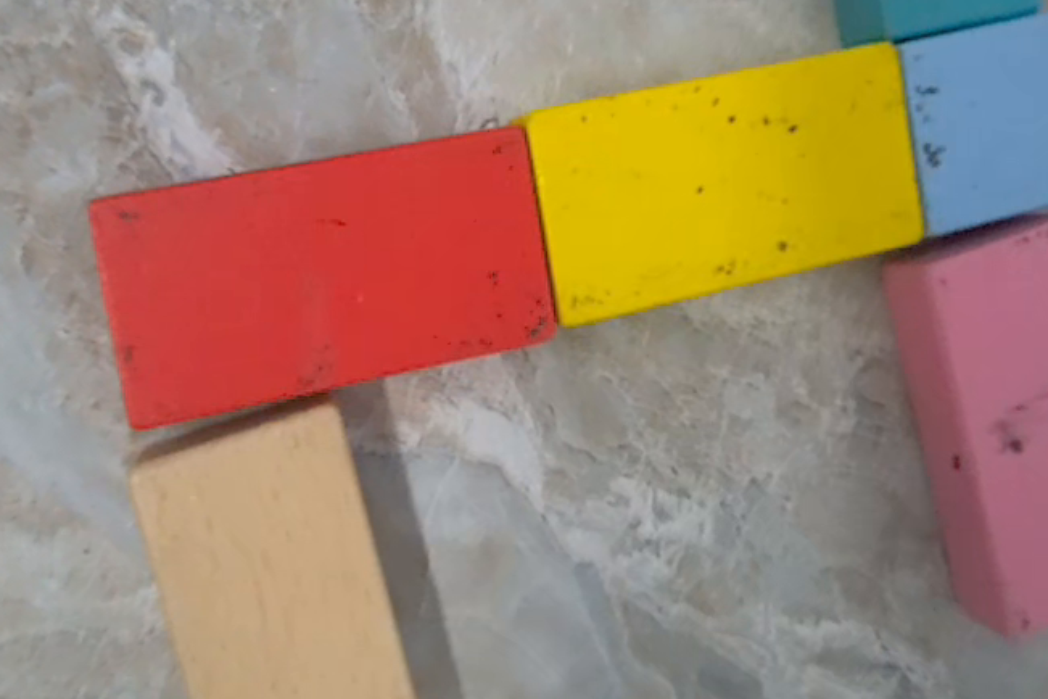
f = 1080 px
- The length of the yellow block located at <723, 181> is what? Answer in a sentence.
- I'd say 0.060 m.
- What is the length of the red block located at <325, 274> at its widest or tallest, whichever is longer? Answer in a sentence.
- It measures roughly 0.059 m.
